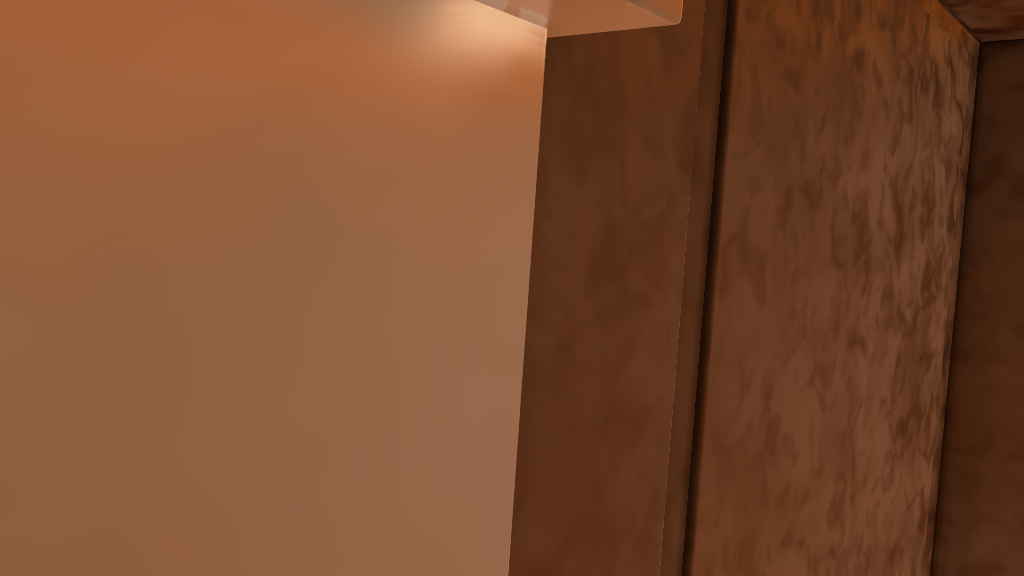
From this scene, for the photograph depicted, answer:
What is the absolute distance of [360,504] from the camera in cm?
23.3

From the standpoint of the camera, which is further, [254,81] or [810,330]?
[810,330]

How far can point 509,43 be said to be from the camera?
0.264 m

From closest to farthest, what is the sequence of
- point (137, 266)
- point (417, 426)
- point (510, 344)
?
1. point (137, 266)
2. point (417, 426)
3. point (510, 344)

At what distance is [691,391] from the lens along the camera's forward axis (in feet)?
1.375

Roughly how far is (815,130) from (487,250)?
0.989 feet

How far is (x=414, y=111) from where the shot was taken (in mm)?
236

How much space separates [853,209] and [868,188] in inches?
1.17

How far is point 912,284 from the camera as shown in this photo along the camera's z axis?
68.0 cm

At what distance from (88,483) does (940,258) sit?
71.0cm

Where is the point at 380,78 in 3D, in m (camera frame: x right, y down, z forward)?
(-0.032, -0.052, 0.226)

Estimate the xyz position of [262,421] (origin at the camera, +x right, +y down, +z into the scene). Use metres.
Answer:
(-0.056, 0.030, 0.207)

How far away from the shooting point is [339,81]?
0.216 m

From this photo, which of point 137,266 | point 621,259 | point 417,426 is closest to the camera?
point 137,266

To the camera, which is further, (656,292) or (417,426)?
(656,292)

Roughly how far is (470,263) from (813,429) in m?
0.348

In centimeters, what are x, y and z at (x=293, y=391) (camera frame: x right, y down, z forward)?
(-5.1, 2.4, 21.3)

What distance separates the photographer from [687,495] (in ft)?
1.395

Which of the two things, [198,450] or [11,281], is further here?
[198,450]

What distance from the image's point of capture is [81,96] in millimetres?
168

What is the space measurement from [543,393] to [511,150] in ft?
0.303

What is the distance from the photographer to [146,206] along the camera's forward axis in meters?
0.180

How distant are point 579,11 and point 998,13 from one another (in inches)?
23.59
